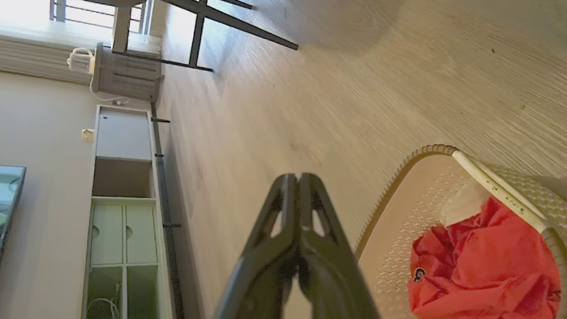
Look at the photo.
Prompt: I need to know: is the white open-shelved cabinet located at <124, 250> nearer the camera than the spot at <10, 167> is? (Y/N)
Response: Y

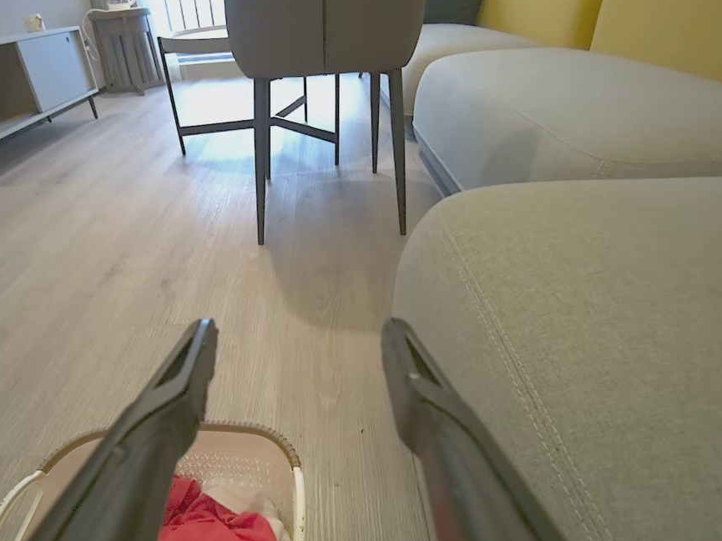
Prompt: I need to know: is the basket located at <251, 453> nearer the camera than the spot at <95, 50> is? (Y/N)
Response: Y

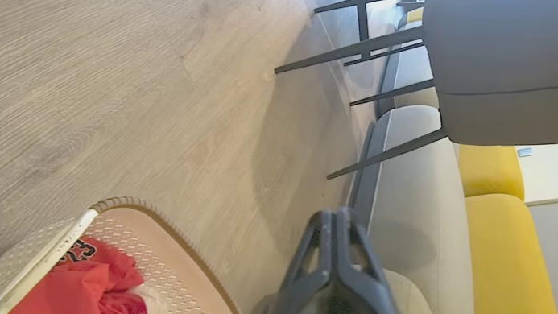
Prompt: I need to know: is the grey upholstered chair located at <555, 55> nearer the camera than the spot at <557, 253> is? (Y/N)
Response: Y

